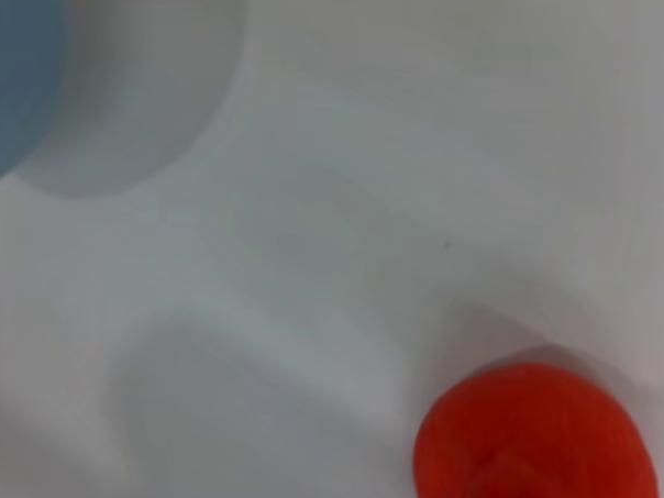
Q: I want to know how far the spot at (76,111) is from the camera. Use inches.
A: Somewhere near 12.5 inches.
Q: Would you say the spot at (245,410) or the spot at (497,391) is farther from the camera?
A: The spot at (245,410) is farther.
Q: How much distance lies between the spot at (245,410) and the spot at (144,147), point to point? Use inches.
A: Close to 4.9 inches.
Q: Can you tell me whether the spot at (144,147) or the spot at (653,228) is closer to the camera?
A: The spot at (653,228) is closer.
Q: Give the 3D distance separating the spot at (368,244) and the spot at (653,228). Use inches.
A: Straight line: 4.1 inches.
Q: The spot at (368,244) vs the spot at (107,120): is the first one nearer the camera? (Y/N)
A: Y
